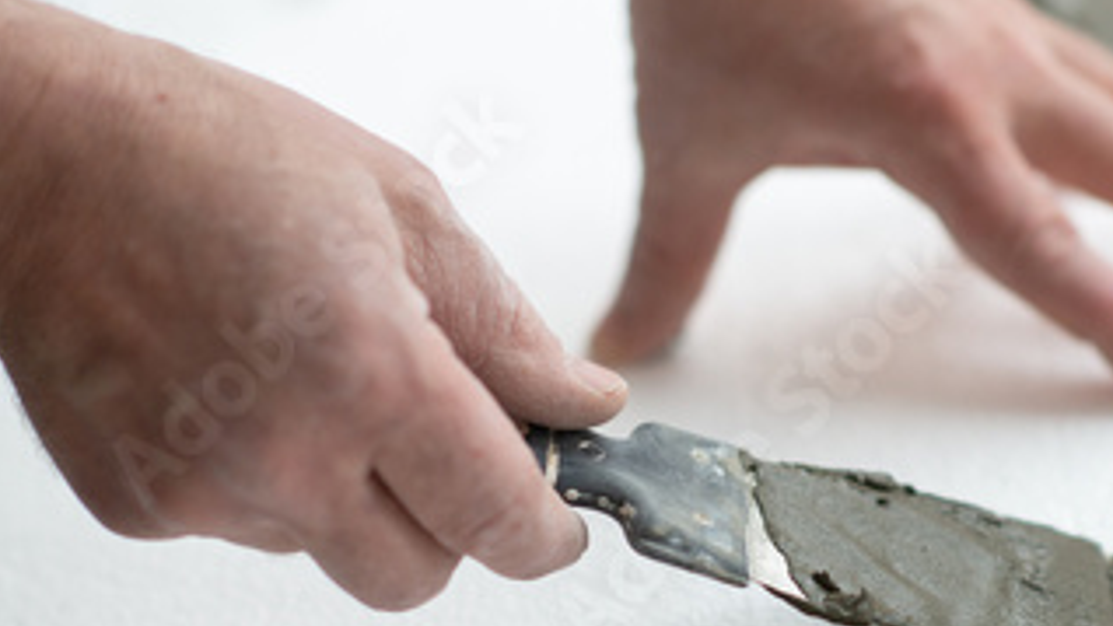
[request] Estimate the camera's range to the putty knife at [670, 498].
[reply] 671 mm.
